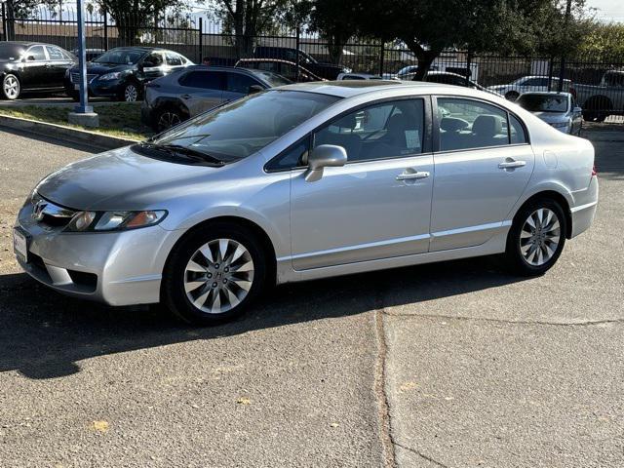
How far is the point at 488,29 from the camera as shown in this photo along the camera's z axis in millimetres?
23281

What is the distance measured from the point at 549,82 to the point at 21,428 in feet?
83.3

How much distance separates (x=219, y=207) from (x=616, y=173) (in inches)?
436

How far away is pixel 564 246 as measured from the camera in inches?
285

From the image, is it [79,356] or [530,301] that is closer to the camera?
[79,356]

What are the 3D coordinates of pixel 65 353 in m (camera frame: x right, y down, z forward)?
(-1.50, 0.73, 4.56)

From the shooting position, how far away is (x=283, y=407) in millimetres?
3990

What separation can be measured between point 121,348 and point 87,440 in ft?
3.83

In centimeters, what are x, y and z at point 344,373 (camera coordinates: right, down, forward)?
(19, 84, 445)

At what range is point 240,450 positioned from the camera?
353 cm

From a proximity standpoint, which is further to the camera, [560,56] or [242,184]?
[560,56]

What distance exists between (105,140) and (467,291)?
8.69 m

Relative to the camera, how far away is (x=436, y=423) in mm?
3902

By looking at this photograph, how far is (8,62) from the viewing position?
61.7 ft

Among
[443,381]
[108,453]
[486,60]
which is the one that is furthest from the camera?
[486,60]

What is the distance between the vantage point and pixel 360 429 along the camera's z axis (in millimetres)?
3791

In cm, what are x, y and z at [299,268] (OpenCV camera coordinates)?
(-9, 25, 535)

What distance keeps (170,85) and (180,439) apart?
39.1ft

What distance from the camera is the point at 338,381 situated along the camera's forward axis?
14.3 feet

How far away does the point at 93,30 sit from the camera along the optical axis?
28.6m

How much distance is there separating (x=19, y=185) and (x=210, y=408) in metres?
6.32

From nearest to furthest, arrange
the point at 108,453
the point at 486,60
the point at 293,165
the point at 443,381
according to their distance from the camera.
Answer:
the point at 108,453
the point at 443,381
the point at 293,165
the point at 486,60

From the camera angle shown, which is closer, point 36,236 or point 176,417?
point 176,417
